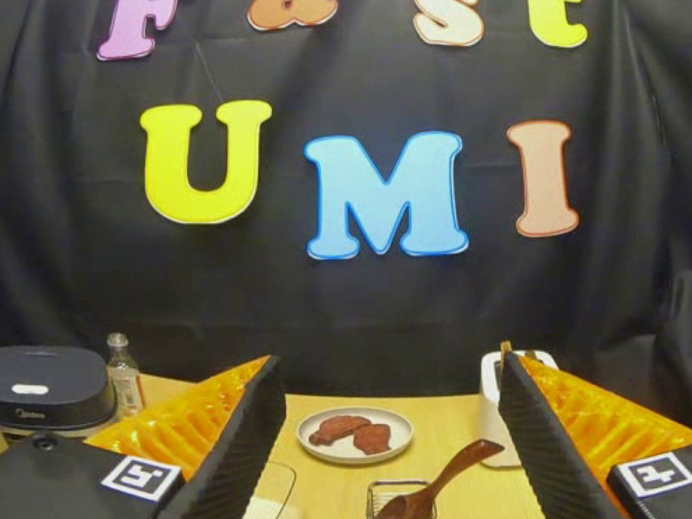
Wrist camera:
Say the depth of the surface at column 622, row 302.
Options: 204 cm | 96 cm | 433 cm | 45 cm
96 cm
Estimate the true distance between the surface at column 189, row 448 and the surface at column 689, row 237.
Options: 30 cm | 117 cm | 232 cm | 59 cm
117 cm
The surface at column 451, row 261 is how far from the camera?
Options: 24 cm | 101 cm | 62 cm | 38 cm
101 cm
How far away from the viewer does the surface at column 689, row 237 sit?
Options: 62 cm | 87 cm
87 cm
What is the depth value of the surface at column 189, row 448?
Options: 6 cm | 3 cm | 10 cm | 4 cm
10 cm
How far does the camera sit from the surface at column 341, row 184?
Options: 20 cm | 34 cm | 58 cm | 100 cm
100 cm
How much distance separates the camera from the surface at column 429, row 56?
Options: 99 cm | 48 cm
99 cm
